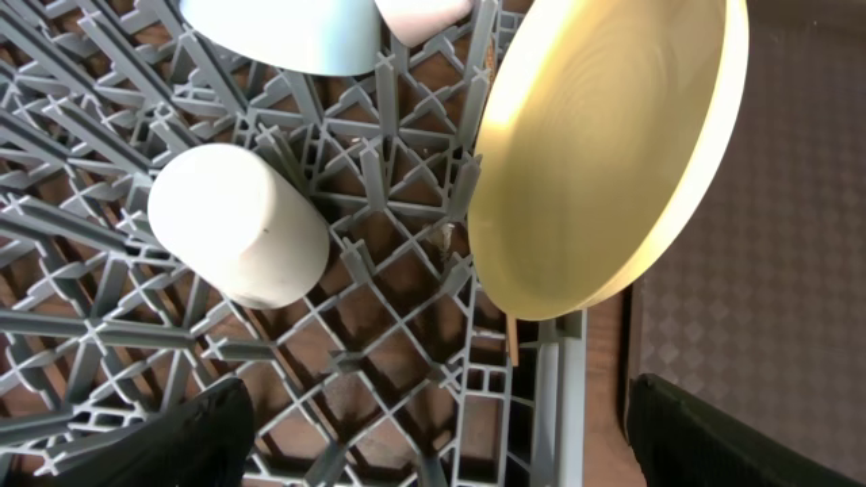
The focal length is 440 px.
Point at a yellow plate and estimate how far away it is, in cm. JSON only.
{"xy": [617, 92], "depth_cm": 20.1}
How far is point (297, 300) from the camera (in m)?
0.29
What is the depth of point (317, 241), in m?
0.26
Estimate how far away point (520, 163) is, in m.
0.26
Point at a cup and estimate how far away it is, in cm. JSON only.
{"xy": [236, 222], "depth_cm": 19.3}
